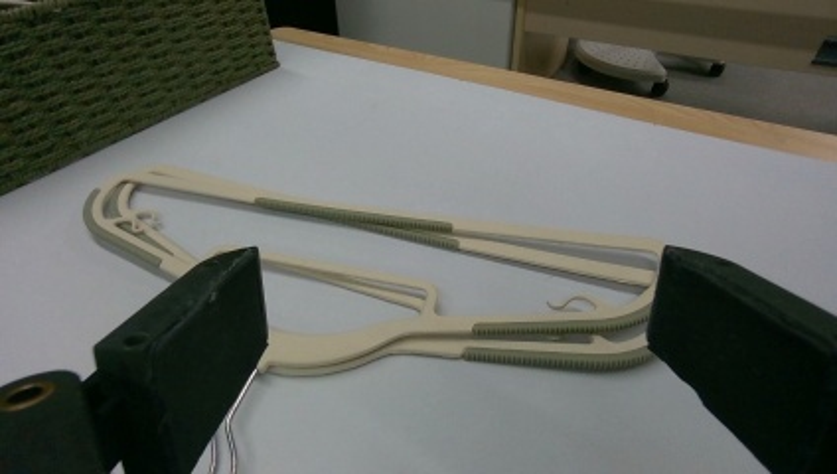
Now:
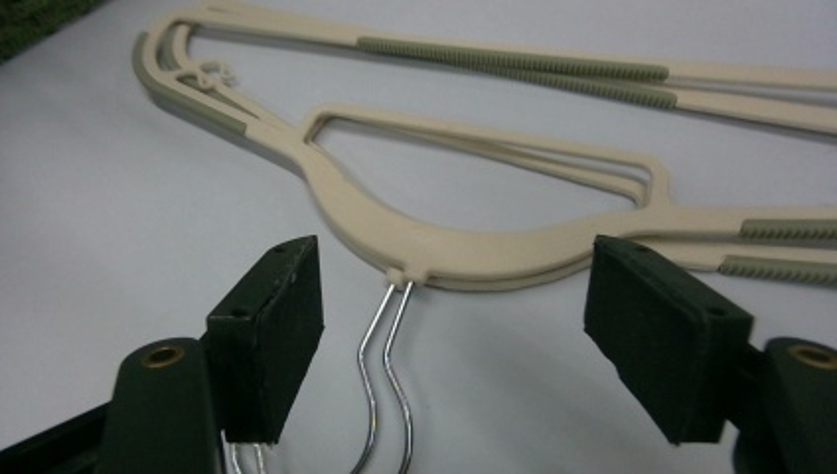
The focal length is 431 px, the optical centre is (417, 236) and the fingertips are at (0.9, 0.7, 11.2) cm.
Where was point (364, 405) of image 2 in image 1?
[206, 456]
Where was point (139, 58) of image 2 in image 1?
[89, 208]
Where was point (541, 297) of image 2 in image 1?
[344, 378]
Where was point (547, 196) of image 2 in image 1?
[362, 309]
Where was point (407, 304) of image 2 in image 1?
[250, 386]
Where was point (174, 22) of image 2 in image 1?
[122, 182]
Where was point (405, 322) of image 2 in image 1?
[248, 398]
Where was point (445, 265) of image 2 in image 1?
[279, 357]
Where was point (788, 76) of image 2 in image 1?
[528, 230]
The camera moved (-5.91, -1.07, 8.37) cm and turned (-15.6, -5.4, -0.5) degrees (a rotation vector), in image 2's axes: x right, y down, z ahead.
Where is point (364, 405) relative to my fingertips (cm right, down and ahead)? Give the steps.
Match in image 1: (206, 456)
Lens distortion: small
Corrected for the turn = (206, 456) rotated by (15.6, 5.4, 0.5) degrees = (269, 316)
Shift in x = 269 - 364 = -95 px
Pixels from centre = 269 - 417 = -148 px
Depth = (focal length · move right - pixels from centre · move ahead) / shift = (431 · (-5.91) - (-148) · 8.37) / (-95) = (-2547.21 - (-1238.76)) / (-95) = -1308.45 / (-95) = 13.8 cm
Right of the camera = (x - centre x) · depth / focal length = (364 - 417) · 13.8 / 431 = -1.7 cm
Down from the camera = (y - centre y) · depth / focal length = (405 - 236) · 13.8 / 431 = 5.4 cm
Offset = (right, down, depth) - fingertips = (-1.7, 5.4, 13.8) - (0.9, 0.7, 11.2) = (-2.6, 4.7, 2.6) cm
Is that point where the fingertips would close? no
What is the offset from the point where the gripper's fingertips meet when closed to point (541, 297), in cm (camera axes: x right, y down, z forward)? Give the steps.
Match in image 1: (344, 378)
Lens distortion: small
Corrected for the turn = (344, 378) rotated by (15.6, 5.4, 0.5) degrees = (387, 254)
Shift in x = 387 - 541 = -154 px
Pixels from centre = 387 - 417 = -30 px
Depth = (focal length · move right - pixels from centre · move ahead) / shift = (431 · (-5.91) - (-30) · 8.37) / (-154) = (-2547.21 - (-251.1)) / (-154) = -2296.11 / (-154) = 14.9 cm
Right of the camera = (x - centre x) · depth / focal length = (541 - 417) · 14.9 / 431 = 4.3 cm
Down from the camera = (y - centre y) · depth / focal length = (297 - 236) · 14.9 / 431 = 2.1 cm
Offset = (right, down, depth) - fingertips = (4.3, 2.1, 14.9) - (0.9, 0.7, 11.2) = (3.4, 1.4, 3.7) cm
Is that point where the fingertips would close? no
